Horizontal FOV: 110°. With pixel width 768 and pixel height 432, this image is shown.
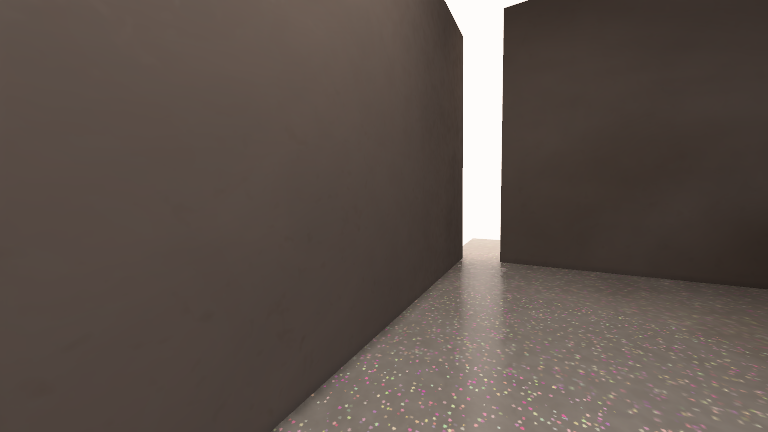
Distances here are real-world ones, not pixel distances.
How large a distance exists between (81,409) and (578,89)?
237.7 centimetres

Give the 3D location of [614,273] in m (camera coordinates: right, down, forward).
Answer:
(1.455, 0.363, 1.712)

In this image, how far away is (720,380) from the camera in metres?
0.766

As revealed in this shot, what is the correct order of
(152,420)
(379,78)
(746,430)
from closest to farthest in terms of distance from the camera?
(152,420)
(746,430)
(379,78)

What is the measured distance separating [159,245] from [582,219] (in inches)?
83.68

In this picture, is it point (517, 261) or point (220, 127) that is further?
point (517, 261)

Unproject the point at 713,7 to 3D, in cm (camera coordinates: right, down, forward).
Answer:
(171.3, -108.4, 141.1)

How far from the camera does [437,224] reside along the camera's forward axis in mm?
1632

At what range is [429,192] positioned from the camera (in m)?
1.502

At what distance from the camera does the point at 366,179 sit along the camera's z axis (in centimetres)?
95.6

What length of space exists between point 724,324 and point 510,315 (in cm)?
79.6

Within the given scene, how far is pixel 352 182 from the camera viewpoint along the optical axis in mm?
886

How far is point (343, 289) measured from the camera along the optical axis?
2.817 ft

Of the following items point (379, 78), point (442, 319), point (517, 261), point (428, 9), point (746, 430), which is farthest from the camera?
point (517, 261)

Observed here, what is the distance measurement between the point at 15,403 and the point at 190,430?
248 mm

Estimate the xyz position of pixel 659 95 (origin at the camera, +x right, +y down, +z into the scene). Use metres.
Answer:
(1.563, -0.684, 1.539)

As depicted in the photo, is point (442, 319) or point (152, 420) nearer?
point (152, 420)

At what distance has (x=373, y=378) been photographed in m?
0.808

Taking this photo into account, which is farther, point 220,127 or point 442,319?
point 442,319

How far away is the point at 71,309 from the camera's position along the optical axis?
35.8 centimetres

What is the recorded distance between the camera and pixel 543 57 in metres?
1.795

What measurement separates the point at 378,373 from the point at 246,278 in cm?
51.3

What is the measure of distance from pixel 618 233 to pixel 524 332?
3.830ft
